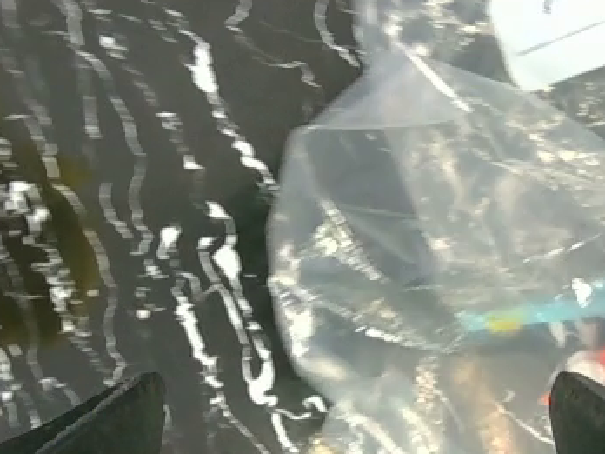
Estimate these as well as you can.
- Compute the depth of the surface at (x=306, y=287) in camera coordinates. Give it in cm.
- Estimated at 37.0 cm.
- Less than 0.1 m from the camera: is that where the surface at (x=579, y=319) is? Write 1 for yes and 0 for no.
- 0
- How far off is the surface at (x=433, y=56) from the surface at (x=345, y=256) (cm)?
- Roughly 10.5 cm.
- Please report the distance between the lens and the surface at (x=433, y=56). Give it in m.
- 0.328 m from the camera.
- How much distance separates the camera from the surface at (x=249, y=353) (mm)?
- Its depth is about 394 mm.
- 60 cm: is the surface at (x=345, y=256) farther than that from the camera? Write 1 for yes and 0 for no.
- 0
